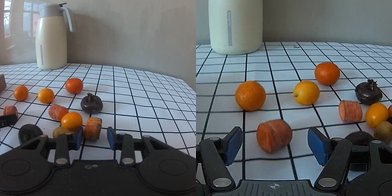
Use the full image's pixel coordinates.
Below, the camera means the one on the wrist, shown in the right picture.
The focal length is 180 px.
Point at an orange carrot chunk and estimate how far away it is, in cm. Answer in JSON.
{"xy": [274, 135], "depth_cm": 16.8}
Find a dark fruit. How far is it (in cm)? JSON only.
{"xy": [369, 92], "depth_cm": 24.4}
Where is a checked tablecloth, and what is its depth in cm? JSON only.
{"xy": [323, 56], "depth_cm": 42.6}
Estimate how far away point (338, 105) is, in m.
0.25
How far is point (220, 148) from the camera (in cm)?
9.6
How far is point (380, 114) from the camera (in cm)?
19.2
